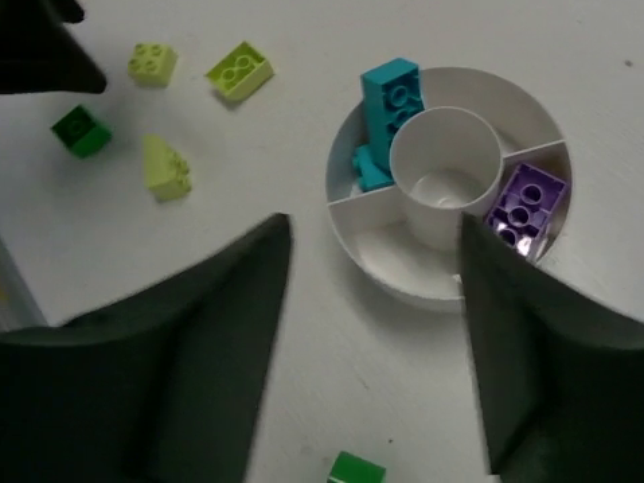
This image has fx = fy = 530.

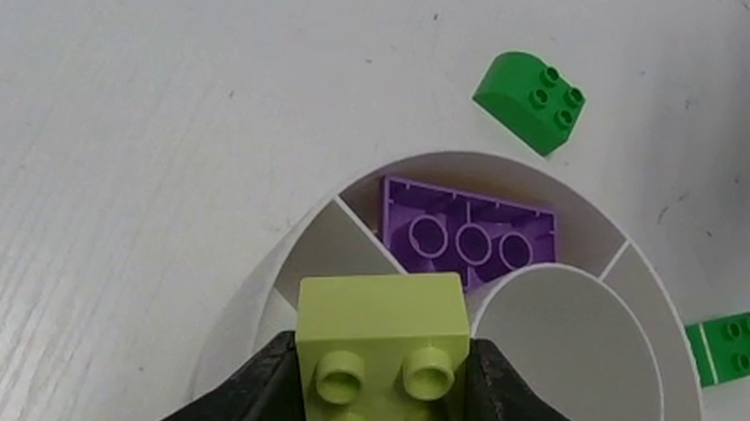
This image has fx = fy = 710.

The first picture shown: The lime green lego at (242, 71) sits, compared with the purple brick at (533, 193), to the left in the photo.
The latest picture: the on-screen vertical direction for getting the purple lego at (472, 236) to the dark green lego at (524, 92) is up
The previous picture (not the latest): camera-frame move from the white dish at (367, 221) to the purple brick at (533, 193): 4.0 inches to the right, 0.8 inches up and 1.1 inches back
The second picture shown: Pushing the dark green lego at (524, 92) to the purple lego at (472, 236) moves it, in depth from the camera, closer
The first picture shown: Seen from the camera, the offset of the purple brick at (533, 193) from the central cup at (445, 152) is 2.0 inches to the right, 1.0 inches down and 0.6 inches back.
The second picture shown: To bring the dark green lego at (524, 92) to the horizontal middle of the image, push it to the left.
